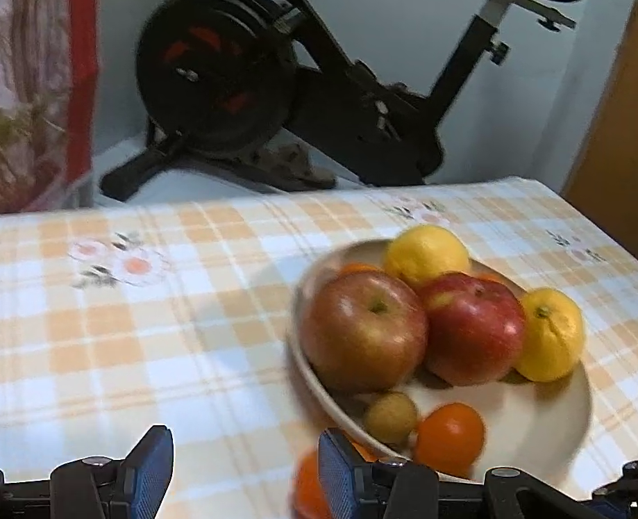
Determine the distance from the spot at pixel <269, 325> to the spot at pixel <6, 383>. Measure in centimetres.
15.5

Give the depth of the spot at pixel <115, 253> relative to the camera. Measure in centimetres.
33.1

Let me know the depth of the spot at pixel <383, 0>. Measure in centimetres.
131.1

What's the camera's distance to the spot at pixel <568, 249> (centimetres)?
49.9

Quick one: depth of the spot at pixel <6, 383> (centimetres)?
22.3

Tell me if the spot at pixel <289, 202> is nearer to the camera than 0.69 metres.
yes

